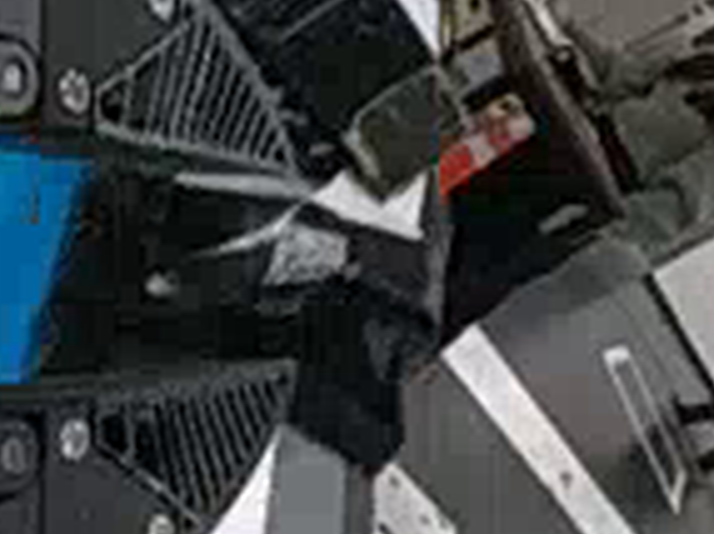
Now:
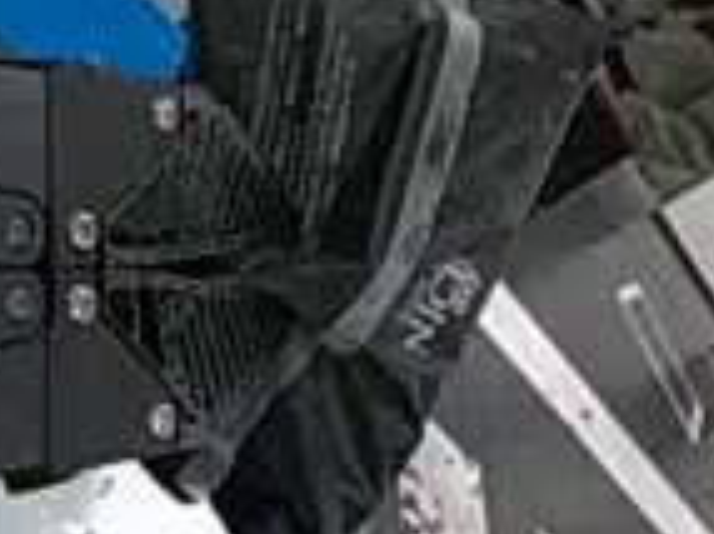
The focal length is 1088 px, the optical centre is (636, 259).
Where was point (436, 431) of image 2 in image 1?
[410, 487]
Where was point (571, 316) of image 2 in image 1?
[559, 381]
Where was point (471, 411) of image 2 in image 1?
[450, 469]
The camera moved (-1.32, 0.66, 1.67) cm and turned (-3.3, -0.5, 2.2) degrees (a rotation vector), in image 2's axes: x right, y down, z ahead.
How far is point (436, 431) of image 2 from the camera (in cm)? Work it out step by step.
Same point in image 1: (410, 487)
Lens distortion: small
With the camera's turn undone = (410, 487) rotated by (3.3, 0.5, -2.2) degrees = (430, 430)
Parallax in x = 430 − 436 = -6 px, too small to triangulate
Depth by eye ≈ 302.6 cm
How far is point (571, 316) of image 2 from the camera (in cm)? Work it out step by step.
Same point in image 1: (559, 381)
Lens distortion: small
With the camera's turn undone = (559, 381) rotated by (3.3, 0.5, -2.2) degrees = (572, 321)
Parallax in y = 321 − 316 = 5 px, too small to triangulate
Depth by eye ≈ 547.3 cm
